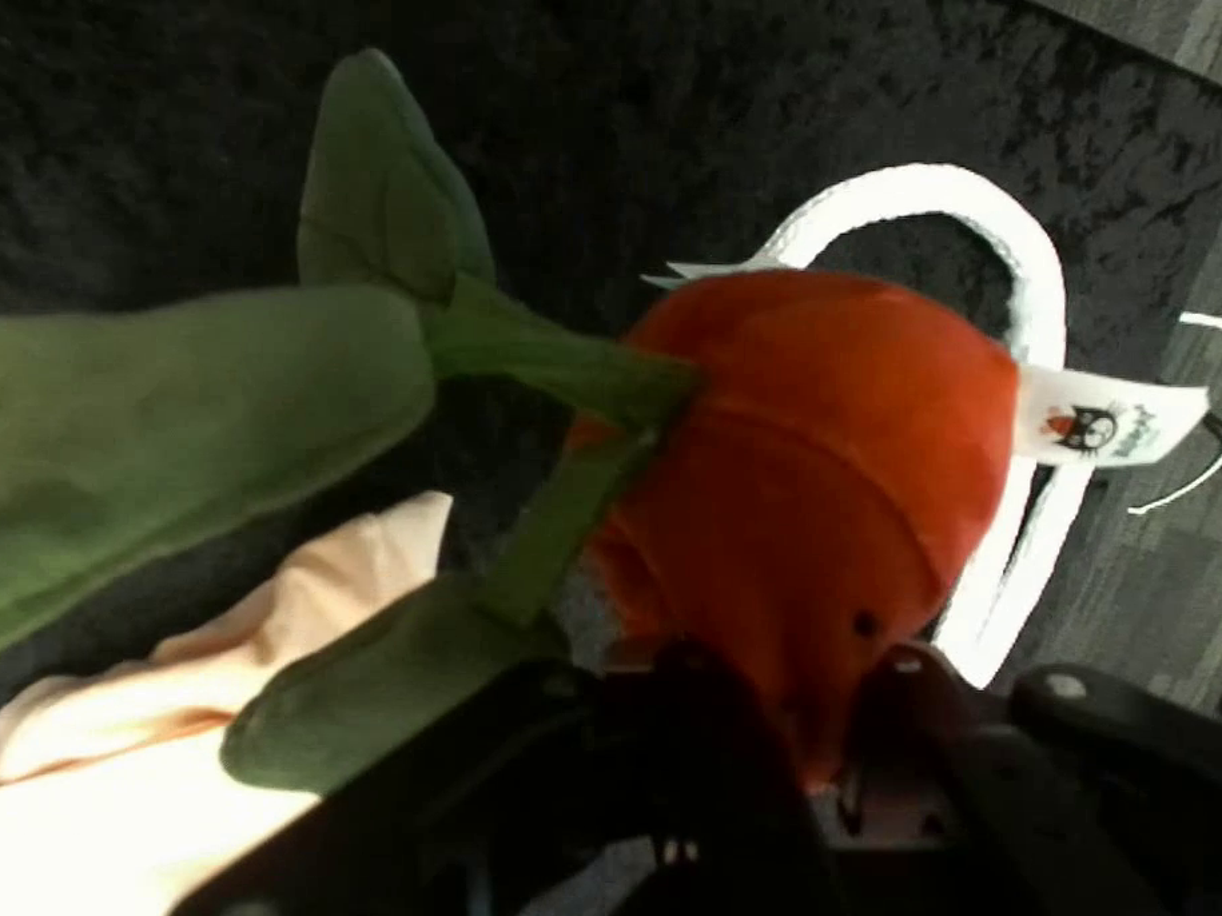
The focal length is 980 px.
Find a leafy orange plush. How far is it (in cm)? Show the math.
Pixel: (818, 413)
Edge pixels: (676, 637), (905, 289)
Size in pixels = sqrt((905 - 676)^2 + (637 - 289)^2) = 417 px
Physical size ≈ 6.1 cm
Distance from the camera = focal length * physical size / size in pixels = 980 * 6.1 / 417 = 14.3 cm
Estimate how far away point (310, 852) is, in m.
0.091
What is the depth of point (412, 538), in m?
0.281
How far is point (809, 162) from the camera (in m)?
0.286
